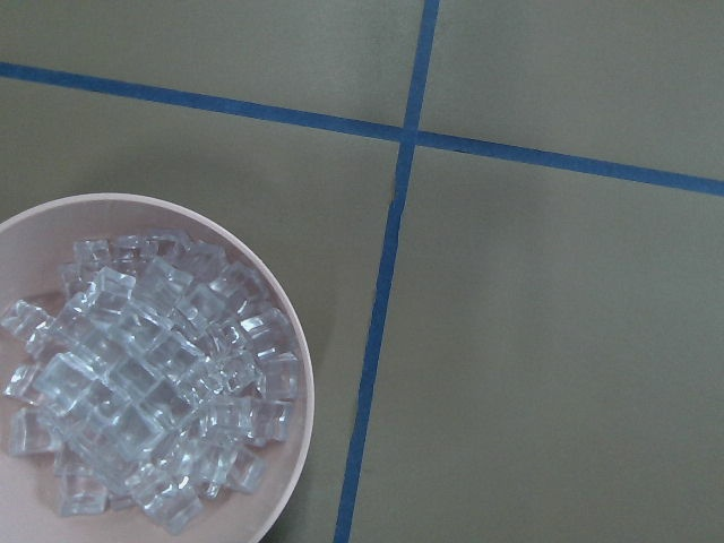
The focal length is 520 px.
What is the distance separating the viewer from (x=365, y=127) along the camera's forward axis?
354 millimetres

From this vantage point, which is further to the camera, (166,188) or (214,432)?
(166,188)

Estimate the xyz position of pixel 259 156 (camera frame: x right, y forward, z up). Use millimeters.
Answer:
(-70, 354, 76)

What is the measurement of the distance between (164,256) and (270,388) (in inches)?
3.82

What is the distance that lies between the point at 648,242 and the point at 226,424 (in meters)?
0.297

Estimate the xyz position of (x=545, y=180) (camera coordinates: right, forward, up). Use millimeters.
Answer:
(123, 354, 61)

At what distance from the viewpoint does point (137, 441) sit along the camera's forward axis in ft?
0.963

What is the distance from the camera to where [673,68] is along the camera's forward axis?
1.165 feet

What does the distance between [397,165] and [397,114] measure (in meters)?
0.035

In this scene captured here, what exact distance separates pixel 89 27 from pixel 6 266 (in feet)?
0.589

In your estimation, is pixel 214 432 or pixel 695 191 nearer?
pixel 214 432

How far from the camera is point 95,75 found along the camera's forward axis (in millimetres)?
354

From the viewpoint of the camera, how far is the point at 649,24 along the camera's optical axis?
35.5 centimetres

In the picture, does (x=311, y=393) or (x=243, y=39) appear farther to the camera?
(x=243, y=39)

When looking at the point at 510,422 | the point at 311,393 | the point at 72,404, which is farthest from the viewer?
the point at 510,422

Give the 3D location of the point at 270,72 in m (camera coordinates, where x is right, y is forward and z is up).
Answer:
(-0.063, 0.354, 0.133)

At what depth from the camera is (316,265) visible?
35.3 cm

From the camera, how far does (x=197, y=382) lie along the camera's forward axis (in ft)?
0.967

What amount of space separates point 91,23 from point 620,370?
1.409ft

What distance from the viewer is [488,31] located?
35.5 centimetres

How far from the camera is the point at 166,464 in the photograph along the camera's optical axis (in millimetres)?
296

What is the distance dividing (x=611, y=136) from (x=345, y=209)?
0.187 m

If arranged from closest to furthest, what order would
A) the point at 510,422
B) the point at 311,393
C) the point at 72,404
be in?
the point at 311,393 < the point at 72,404 < the point at 510,422
